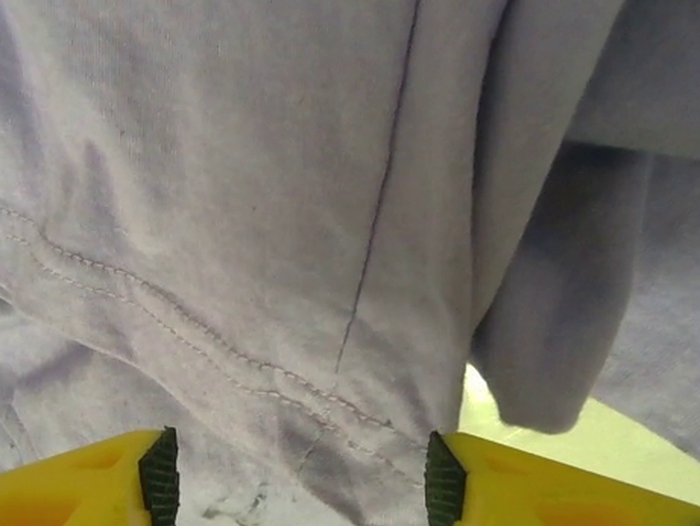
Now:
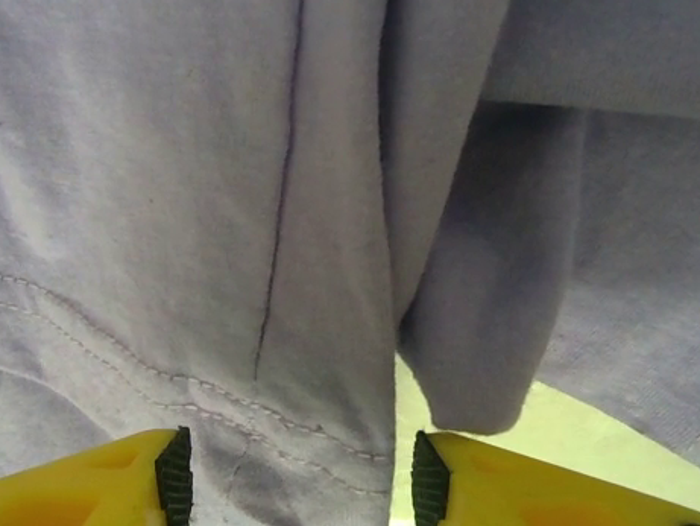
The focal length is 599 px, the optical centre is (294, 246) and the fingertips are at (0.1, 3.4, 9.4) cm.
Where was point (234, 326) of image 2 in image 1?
[322, 323]
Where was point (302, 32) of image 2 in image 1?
[408, 74]
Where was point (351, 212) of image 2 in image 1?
[440, 231]
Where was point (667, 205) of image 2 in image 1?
out of view
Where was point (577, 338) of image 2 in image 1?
[629, 357]
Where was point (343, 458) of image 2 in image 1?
[406, 451]
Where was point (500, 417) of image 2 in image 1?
[560, 419]
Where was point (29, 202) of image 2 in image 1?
[137, 202]
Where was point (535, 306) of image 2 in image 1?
[596, 323]
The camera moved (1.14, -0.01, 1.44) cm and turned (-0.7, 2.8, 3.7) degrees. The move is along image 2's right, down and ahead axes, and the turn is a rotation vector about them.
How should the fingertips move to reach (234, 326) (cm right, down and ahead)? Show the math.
Match in image 1: (322, 323)
Lens distortion: small
With the camera's turn undone = (322, 323) rotated by (0.7, -2.8, -3.7) degrees = (297, 314)
Parallax in x = 297 - 234 = 63 px
Pixels from centre = 297 - 294 = 3 px
Depth = (focal length · move right - pixels from centre · move ahead) / parallax = (599 · 1.14 - 3 · 1.44) / 63 = (682.86 - 4.32) / 63 = 678.54 / 63 = 10.8 cm
Right of the camera = (x - centre x) · depth / focal length = (234 - 294) · 10.8 / 599 = -1.1 cm
Down from the camera = (y - centre y) · depth / focal length = (326 - 246) · 10.8 / 599 = 1.4 cm
From the fingertips = (right, down, depth) - fingertips = (-1.1, 1.4, 10.8) - (0.1, 3.4, 9.4) = (-1.2, -2.0, 1.4) cm
If I closed now, would that point be between the fingertips? no
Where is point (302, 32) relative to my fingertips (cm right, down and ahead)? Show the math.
Match in image 1: (408, 74)
Lens distortion: small
With the camera's turn undone = (408, 74) rotated by (0.7, -2.8, -3.7) degrees = (367, 61)
Parallax in x = 367 - 302 = 65 px
Pixels from centre = 367 - 294 = 73 px
Depth = (focal length · move right - pixels from centre · move ahead) / parallax = (599 · 1.14 - 73 · 1.44) / 65 = (682.86 - 105.12) / 65 = 577.74 / 65 = 8.9 cm
Right of the camera = (x - centre x) · depth / focal length = (302 - 294) · 8.9 / 599 = 0.1 cm
Down from the camera = (y - centre y) · depth / focal length = (32 - 246) · 8.9 / 599 = -3.2 cm
From the fingertips = (right, down, depth) - fingertips = (0.1, -3.2, 8.9) - (0.1, 3.4, 9.4) = (0.0, -6.6, -0.5) cm
If I closed now, would that point be between the fingertips? no
